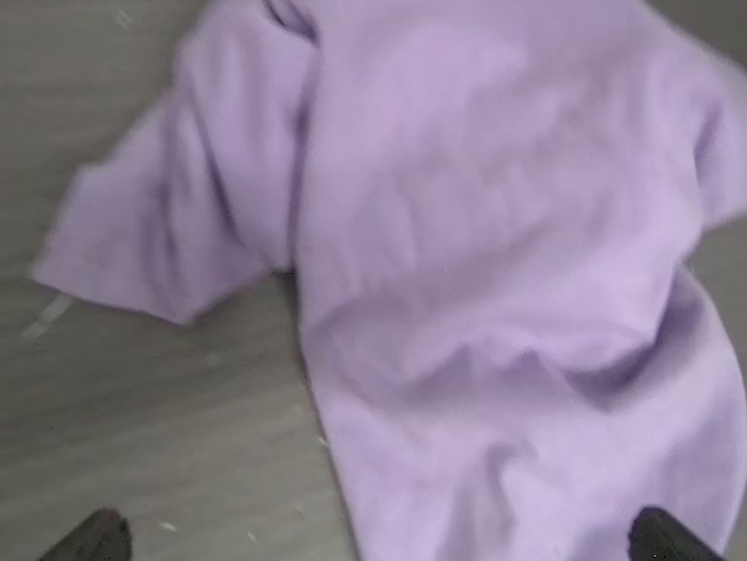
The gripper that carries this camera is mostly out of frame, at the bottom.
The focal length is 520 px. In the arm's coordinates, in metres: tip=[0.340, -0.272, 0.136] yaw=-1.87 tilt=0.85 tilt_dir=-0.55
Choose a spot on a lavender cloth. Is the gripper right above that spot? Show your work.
Lavender cloth: pixel (439, 125)
Going straight down, the gripper lands at: (280, 495)
Error right in the image ≈ 0.052 m
Error up in the image ≈ 0.135 m
Image right, in the arm's axes = (cos(yaw), sin(yaw)) = (cos(-1.87), sin(-1.87)) = (-0.295, -0.956)
Image up, in the arm's axes = (-sin(yaw), cos(yaw)) = (0.956, -0.295)
Move = error right * image right + error up * image up = 0.052 * (-0.295, -0.956) + 0.135 * (0.956, -0.295) = (0.114, -0.090) m
Target = tip + move = (0.340, -0.272) + (0.114, -0.090) = (0.454, -0.362) m
Distance to move = sqrt(0.114^2 + (-0.090)^2) = 0.145 m
Lined up (within 0.02 m)? 0.145 >= 0.02, so no
